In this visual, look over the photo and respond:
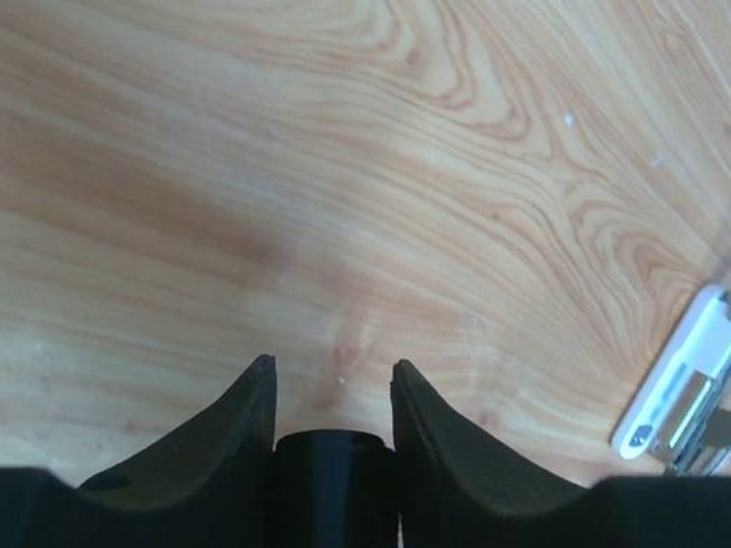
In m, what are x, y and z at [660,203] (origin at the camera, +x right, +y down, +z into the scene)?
(0.129, -0.031, 0.272)

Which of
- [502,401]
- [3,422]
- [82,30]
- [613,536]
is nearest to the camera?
[613,536]

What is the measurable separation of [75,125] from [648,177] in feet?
0.733

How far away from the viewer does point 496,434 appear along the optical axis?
27.5 centimetres

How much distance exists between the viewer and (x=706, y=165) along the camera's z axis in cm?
28.2

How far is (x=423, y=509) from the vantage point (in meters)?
0.078

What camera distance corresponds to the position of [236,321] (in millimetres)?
171

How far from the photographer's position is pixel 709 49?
24.6cm

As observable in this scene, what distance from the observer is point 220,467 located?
0.079m

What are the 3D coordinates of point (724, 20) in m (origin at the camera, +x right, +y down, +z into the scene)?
(0.140, -0.099, 0.244)

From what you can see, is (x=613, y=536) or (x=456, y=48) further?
(x=456, y=48)

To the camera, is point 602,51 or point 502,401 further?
point 502,401

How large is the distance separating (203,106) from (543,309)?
168mm

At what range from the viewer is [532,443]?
0.296 metres

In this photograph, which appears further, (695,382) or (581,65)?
(695,382)

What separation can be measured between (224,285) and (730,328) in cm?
27.0

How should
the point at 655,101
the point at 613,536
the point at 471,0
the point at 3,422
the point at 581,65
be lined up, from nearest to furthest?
1. the point at 613,536
2. the point at 3,422
3. the point at 471,0
4. the point at 581,65
5. the point at 655,101

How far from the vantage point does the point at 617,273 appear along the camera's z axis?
0.276 meters

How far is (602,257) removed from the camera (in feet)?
0.865

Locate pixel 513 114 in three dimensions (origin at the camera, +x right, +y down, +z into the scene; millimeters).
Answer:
(48, -51, 200)

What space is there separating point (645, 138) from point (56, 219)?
217mm

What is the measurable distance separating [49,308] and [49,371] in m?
0.018

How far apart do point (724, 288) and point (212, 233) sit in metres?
0.283
